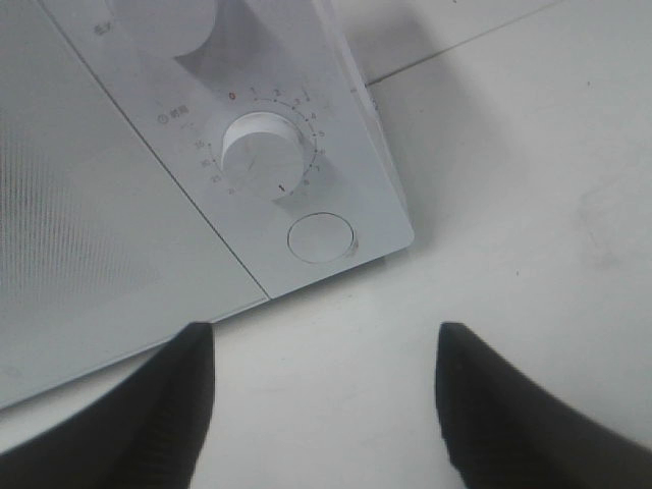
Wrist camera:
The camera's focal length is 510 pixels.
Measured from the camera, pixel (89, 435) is 71 millimetres away.
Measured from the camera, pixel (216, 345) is 321 millimetres away.
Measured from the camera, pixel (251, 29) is 204 millimetres away.
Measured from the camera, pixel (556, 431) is 75 millimetres away.
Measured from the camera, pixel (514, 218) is 285 millimetres away.
